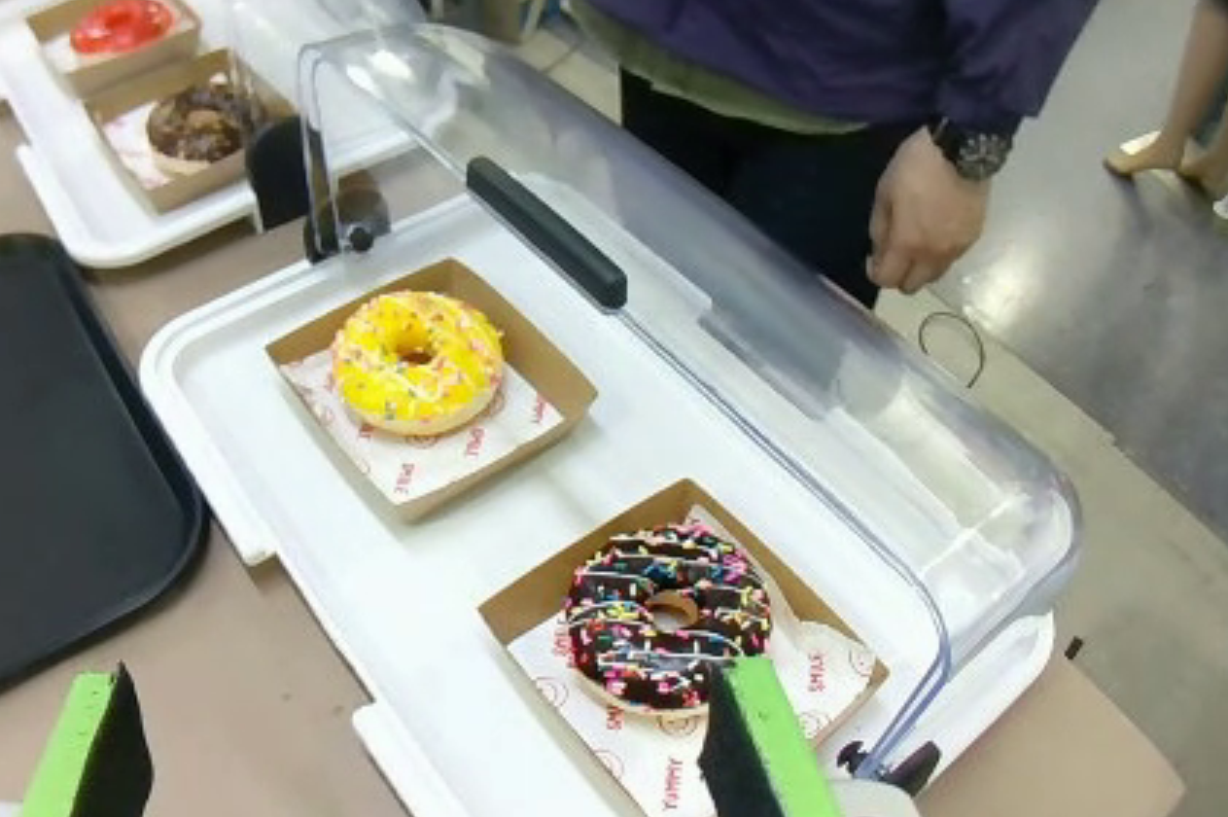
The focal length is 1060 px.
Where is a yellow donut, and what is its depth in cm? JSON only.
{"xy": [415, 360], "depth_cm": 59.7}
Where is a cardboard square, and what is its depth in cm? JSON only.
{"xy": [532, 354], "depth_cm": 59.7}
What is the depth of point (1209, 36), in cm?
163.7
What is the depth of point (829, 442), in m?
0.420
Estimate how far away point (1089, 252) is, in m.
1.754
